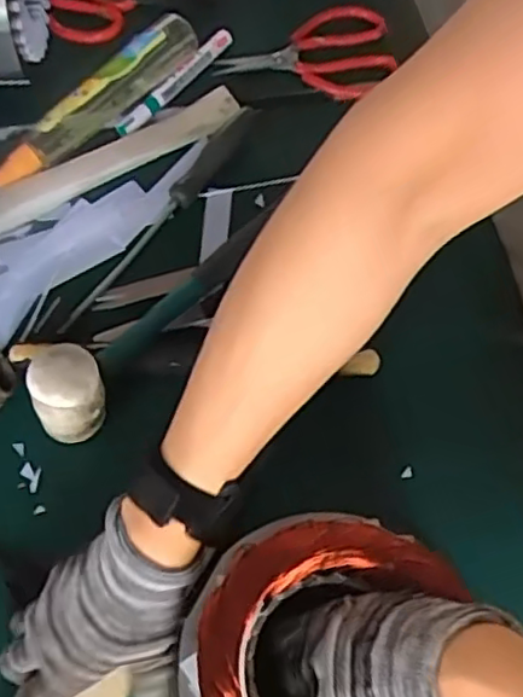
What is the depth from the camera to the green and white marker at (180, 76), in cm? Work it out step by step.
Edges: (118, 135), (230, 33)
True size parallel to the image plane ~ 13.3 cm
Size in pixels = sqrt((230 - 118)**2 + (135 - 33)**2) = 151 px
Focal length ~ 750 px
Depth = focal length * true size / size in pixels = 750 * 13.3 / 151 = 66.1 cm
